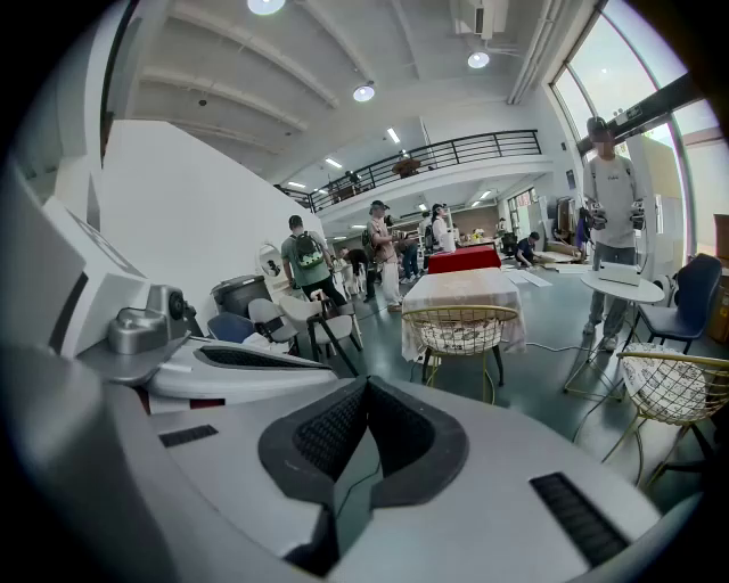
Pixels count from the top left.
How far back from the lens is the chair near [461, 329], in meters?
Close to 0.858 meters.
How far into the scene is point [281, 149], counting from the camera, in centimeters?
The depth is 379.3 centimeters.
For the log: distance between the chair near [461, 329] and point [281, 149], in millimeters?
Around 5985 millimeters, point to point.
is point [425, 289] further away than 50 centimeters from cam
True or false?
true
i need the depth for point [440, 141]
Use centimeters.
370.6 centimeters or so.
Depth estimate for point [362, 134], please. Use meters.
Roughly 3.911 meters.
